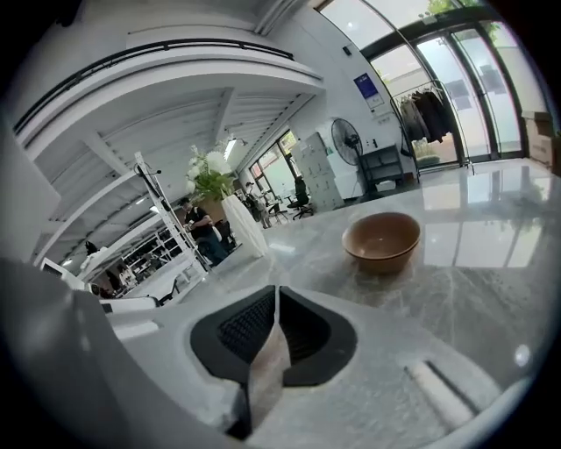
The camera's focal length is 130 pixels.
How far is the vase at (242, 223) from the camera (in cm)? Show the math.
Actual span ~ 7.8 cm
Endpoints: (232, 231), (253, 216)
Apparent span = sqrt((253 - 232)**2 + (231 - 216)**2) = 26 px
Depth = focal length * actual span / apparent span = 130 * 7.8 / 26 = 39.0 cm
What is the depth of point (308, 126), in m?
2.841
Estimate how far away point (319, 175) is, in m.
2.977
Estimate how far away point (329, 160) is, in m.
2.562
